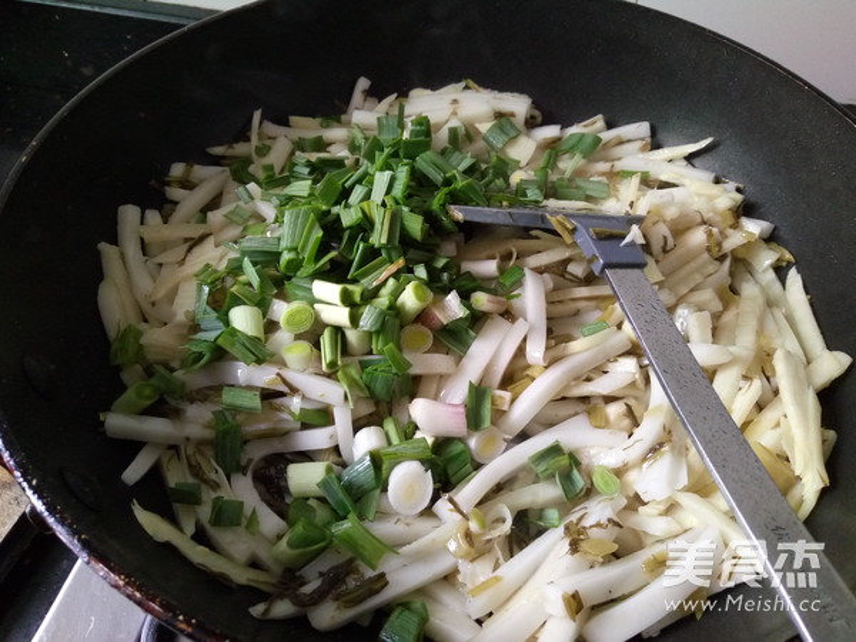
How far does the camera sit from the white bamboo shoot strip seen at (388, 594)? [cm]
36.8
How far away from the viewer does the chopped green onion seen at (360, 541) sit? [cm]
37.2
What is the distance between the camera and pixel (491, 401)? [cm]
40.3
What's the z-distance of pixel (587, 423) from the camera? [cm]
40.7
How far is the white bamboo shoot strip seen at (388, 594) away from the chopped green onion seen at (360, 541)? [cm]
2.0
Tell me the distance from the camera to pixel (702, 223). [cm]
45.9
In this picture, how far from the camera is pixel (127, 106)? [cm]
46.5
